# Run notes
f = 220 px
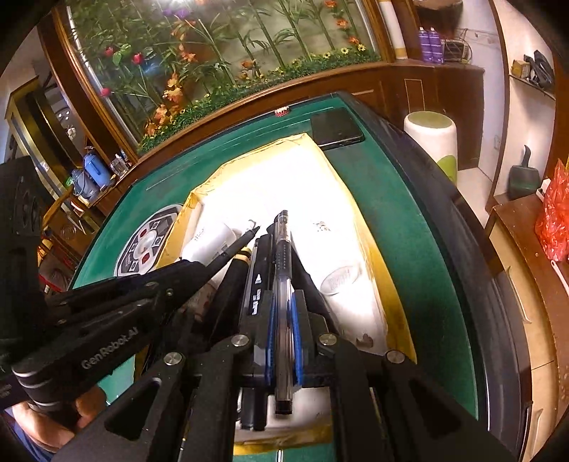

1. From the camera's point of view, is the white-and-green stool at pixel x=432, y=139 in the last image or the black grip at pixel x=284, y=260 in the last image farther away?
the white-and-green stool
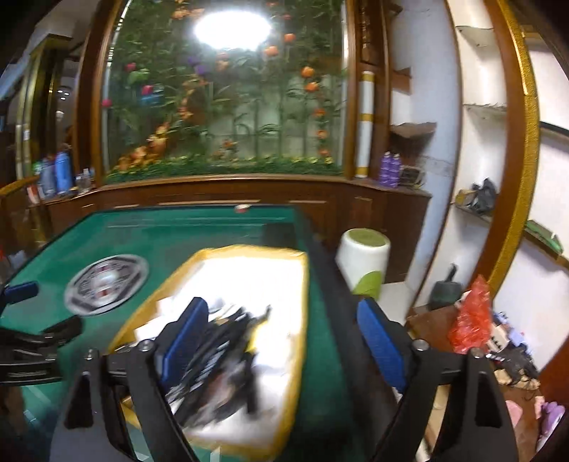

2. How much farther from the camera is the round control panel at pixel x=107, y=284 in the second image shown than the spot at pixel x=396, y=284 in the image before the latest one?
155 millimetres
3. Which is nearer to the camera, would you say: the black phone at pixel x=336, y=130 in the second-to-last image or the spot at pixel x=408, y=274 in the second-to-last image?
the spot at pixel x=408, y=274 in the second-to-last image
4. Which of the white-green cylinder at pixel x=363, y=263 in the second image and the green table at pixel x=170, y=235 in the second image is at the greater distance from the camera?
the white-green cylinder
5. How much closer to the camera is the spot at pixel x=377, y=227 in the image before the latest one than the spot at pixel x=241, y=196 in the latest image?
1143 millimetres
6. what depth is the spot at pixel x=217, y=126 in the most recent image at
1216 millimetres
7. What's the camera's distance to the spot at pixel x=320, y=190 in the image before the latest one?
208 millimetres
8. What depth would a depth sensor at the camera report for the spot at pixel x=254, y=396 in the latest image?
166 millimetres
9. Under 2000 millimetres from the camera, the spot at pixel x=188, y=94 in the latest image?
yes
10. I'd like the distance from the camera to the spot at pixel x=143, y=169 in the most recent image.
1230 millimetres
